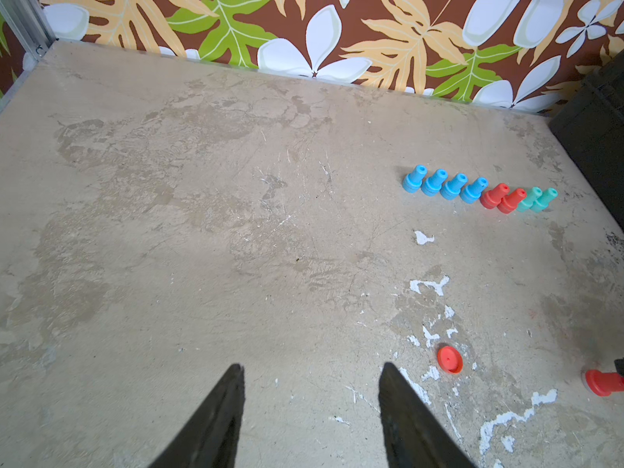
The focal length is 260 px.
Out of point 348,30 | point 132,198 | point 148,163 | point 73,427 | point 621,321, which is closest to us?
point 73,427

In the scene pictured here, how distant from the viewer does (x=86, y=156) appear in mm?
331

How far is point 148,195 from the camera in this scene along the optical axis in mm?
323

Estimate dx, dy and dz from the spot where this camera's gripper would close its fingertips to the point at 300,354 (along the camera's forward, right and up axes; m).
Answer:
(0.175, -0.013, -0.067)

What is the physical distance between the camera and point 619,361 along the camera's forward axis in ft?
0.922

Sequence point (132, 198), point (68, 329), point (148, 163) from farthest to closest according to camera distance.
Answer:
point (148, 163) > point (132, 198) > point (68, 329)

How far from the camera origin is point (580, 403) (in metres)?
0.303

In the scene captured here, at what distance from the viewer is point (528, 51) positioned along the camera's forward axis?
0.536 metres

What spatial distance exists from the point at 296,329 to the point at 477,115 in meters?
0.577

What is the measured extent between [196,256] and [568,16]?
0.765 metres

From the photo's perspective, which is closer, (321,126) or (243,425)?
(243,425)

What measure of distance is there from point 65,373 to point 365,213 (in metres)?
0.351

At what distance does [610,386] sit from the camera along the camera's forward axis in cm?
29.5

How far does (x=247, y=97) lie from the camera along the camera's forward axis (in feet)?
1.452

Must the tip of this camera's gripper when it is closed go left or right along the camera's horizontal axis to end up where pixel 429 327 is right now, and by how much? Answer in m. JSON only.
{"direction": "right", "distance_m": 0.139}

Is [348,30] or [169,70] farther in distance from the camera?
[348,30]

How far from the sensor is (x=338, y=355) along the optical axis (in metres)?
0.278

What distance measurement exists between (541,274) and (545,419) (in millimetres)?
184

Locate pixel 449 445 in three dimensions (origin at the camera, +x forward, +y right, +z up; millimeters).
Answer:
(61, 32, -46)

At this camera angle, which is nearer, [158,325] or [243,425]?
[243,425]

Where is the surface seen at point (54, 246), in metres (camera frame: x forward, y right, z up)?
(0.274, -0.266, -0.012)

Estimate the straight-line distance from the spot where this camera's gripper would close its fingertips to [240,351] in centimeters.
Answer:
19.1

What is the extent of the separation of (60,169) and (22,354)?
0.648ft

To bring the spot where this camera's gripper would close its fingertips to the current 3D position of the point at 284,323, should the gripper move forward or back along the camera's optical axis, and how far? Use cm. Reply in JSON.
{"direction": "forward", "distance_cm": 18.7}

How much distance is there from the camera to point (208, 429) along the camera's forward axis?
66 millimetres

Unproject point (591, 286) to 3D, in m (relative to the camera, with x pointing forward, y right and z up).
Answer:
(0.392, 0.422, -0.074)

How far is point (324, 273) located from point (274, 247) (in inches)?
2.64
